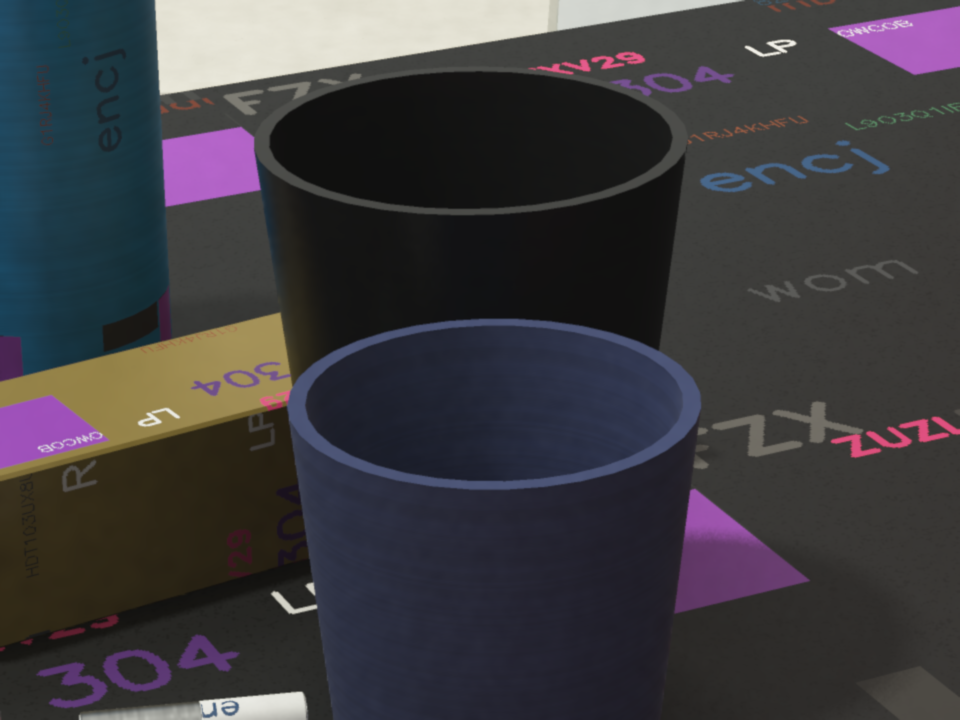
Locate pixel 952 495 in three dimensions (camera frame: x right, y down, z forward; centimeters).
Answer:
(10.7, 3.1, 76.9)

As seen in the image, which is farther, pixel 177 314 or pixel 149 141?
pixel 177 314

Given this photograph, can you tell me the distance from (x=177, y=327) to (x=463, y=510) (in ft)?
1.08

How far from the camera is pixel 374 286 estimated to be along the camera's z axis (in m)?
0.64

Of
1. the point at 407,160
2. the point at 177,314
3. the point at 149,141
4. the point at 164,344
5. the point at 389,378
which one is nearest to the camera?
the point at 389,378

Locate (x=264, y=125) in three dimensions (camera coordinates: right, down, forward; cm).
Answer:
(-4.2, -4.6, 67.1)

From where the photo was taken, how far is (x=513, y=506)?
0.54 m

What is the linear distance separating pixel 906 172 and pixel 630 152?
0.29 meters

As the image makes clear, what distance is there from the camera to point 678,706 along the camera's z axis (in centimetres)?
68.2

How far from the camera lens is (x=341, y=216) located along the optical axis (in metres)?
0.63

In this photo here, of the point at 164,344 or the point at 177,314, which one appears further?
the point at 177,314

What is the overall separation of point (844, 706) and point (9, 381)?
194 mm

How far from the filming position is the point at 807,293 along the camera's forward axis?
2.883ft

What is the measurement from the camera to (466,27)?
2610mm

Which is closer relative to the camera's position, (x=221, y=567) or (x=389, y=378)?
(x=389, y=378)

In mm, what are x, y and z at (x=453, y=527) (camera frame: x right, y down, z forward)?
(-4, 27, 544)

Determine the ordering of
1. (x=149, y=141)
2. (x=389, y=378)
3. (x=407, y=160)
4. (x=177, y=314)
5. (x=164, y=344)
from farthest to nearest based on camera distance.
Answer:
1. (x=177, y=314)
2. (x=149, y=141)
3. (x=164, y=344)
4. (x=407, y=160)
5. (x=389, y=378)

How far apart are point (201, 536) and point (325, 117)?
98 mm

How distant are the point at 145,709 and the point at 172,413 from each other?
0.267 ft

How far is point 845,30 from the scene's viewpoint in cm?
107.7

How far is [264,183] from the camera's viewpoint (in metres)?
0.65

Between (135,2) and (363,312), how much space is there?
0.17 metres

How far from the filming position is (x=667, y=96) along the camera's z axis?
1.02 m
